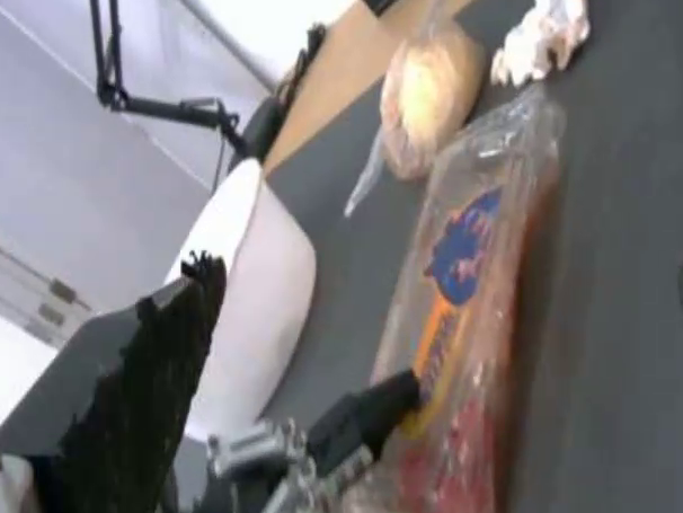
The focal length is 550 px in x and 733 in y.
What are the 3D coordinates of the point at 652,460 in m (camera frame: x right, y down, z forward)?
(0.131, 0.065, 0.215)

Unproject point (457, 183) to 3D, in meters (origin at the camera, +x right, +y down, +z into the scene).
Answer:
(0.079, -0.037, 0.364)

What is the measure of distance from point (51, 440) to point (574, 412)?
0.237 m

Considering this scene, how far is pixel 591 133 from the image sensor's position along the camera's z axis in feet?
1.063

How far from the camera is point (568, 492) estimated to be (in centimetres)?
24.1

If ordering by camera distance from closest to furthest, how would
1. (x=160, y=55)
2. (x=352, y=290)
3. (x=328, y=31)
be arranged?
(x=352, y=290) < (x=328, y=31) < (x=160, y=55)

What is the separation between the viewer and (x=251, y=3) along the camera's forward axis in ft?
3.582

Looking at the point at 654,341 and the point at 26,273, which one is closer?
the point at 654,341

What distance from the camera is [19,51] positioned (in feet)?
4.165

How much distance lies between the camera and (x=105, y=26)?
1184mm

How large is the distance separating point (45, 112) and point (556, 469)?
128.9cm

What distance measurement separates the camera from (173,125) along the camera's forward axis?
4.586 ft

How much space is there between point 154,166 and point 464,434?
51.05 inches

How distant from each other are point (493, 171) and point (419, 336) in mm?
93

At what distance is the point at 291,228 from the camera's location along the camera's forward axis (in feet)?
1.839

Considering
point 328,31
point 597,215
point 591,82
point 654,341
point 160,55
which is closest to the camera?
point 654,341

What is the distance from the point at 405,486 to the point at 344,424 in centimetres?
4.1

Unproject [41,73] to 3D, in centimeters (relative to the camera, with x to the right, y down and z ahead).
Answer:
(-64.4, -29.6, 128.4)

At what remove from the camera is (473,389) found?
0.880 feet

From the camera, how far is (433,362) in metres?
0.298

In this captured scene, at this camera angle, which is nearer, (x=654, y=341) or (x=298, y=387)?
(x=654, y=341)

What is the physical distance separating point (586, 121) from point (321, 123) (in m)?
0.512

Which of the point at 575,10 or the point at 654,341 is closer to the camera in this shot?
the point at 654,341
